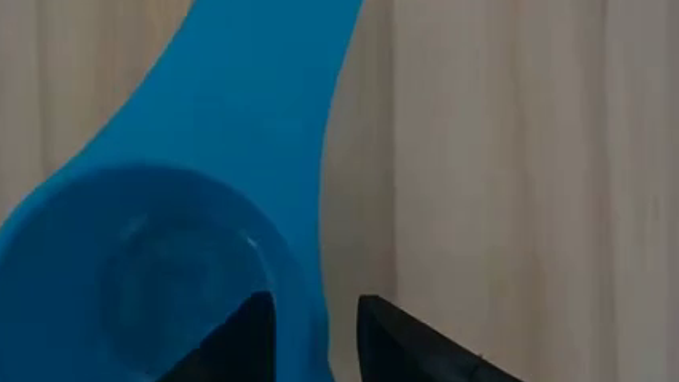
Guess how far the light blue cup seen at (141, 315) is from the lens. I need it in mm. 123
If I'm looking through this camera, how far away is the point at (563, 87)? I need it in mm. 141
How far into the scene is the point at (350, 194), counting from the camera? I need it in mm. 136
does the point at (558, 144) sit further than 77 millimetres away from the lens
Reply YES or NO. YES.
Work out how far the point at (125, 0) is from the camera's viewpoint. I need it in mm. 136
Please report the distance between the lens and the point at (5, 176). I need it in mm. 130
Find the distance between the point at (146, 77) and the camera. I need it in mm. 122
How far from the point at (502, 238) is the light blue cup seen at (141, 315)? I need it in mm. 94
